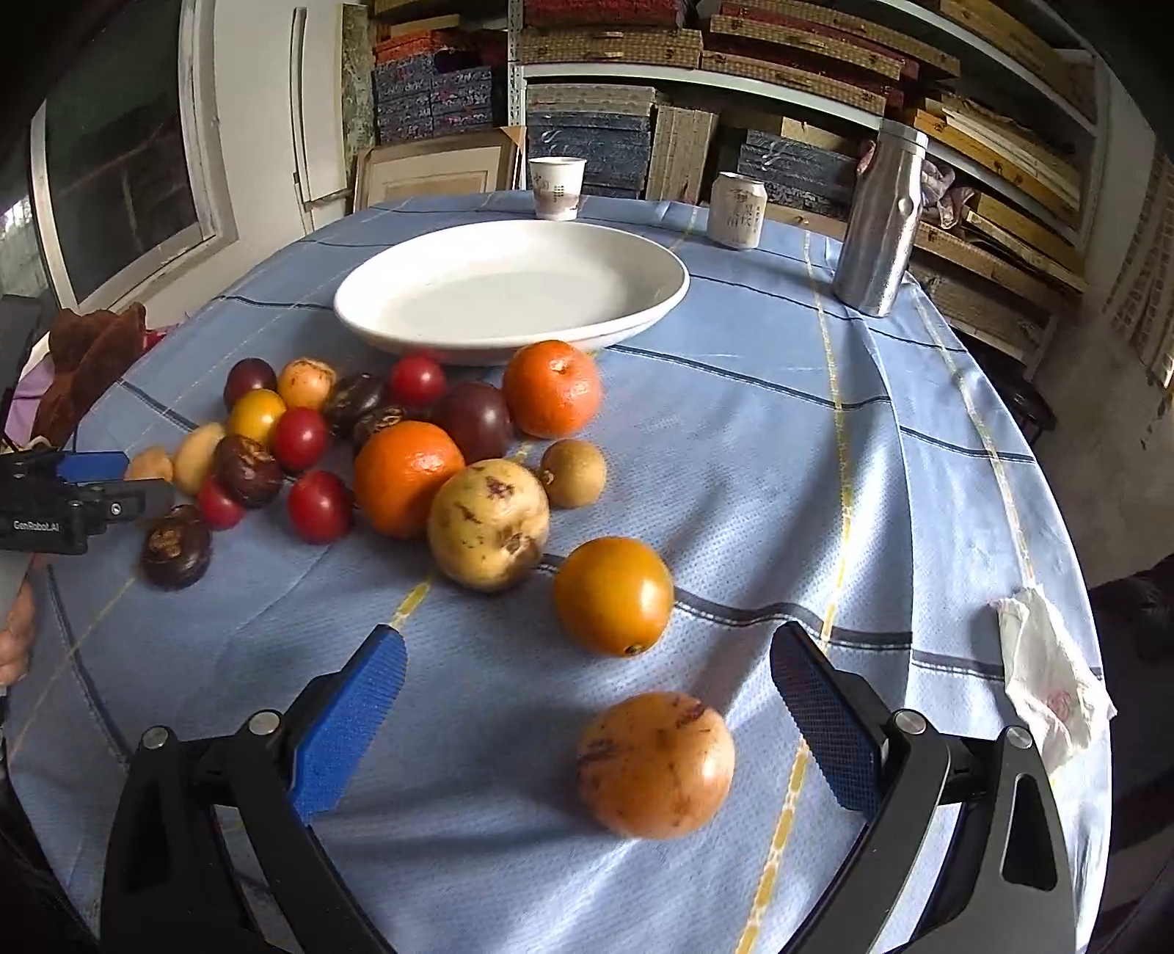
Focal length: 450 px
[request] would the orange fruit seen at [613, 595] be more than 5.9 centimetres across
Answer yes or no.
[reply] No
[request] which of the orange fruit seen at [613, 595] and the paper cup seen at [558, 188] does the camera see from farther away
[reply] The paper cup
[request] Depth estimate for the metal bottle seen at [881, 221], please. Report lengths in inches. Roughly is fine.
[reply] 12 inches
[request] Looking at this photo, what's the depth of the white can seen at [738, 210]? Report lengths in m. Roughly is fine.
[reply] 0.41 metres
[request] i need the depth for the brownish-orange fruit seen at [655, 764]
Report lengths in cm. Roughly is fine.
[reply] 9 centimetres
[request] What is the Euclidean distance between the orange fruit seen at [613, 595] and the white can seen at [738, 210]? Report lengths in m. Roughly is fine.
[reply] 0.48 metres
